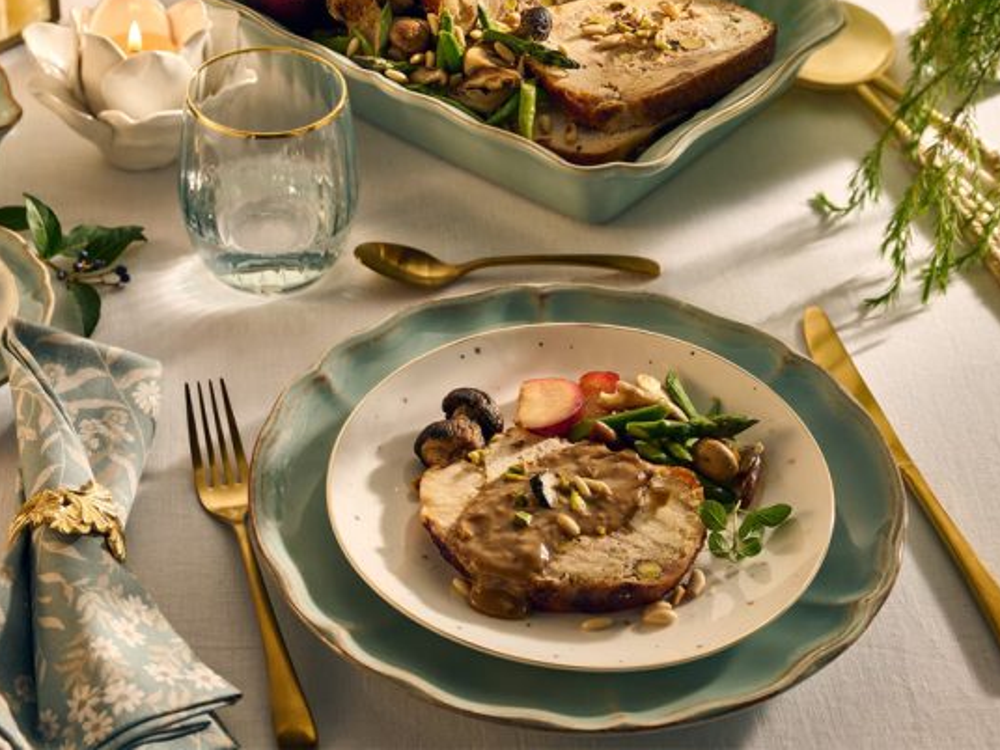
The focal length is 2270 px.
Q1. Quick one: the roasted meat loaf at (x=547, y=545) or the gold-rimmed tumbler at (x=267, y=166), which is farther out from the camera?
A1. the gold-rimmed tumbler

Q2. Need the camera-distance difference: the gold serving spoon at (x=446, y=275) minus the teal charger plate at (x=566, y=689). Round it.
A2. about 23 cm

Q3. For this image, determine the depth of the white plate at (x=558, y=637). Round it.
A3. about 92 cm

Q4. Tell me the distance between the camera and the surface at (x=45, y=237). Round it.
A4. about 113 cm

